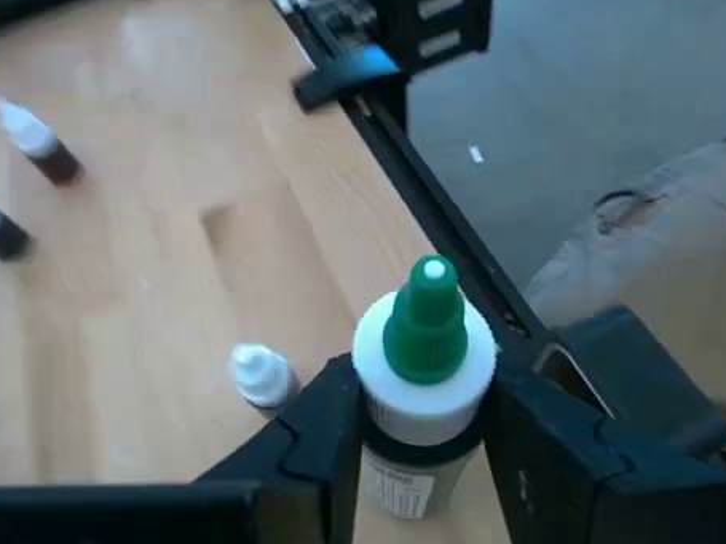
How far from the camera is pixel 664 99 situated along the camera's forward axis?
4.062 ft

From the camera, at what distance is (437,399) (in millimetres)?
88

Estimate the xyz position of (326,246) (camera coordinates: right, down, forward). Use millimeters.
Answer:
(-17, -12, 240)

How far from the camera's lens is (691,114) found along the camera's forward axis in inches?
47.33

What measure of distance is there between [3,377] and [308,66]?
230 mm

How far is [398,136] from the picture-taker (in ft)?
0.881

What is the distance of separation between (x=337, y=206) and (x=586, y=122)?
1177 millimetres

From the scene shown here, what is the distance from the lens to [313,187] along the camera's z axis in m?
0.261

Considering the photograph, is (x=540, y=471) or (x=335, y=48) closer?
(x=540, y=471)

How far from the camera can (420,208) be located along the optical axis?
0.805 ft

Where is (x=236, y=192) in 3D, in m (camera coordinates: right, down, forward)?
(-0.065, -0.041, 0.267)

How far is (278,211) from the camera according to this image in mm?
256

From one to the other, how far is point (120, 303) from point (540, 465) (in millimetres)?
218

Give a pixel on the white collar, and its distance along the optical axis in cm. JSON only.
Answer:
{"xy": [412, 404], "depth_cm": 8.8}

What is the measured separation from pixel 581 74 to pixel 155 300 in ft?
4.504

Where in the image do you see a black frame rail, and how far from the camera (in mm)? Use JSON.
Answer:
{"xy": [396, 161], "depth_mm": 264}

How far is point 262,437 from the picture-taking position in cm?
6.8

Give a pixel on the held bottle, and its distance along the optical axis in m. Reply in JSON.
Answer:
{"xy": [425, 369], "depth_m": 0.086}

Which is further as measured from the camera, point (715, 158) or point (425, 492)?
point (715, 158)

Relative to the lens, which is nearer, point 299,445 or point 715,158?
point 299,445
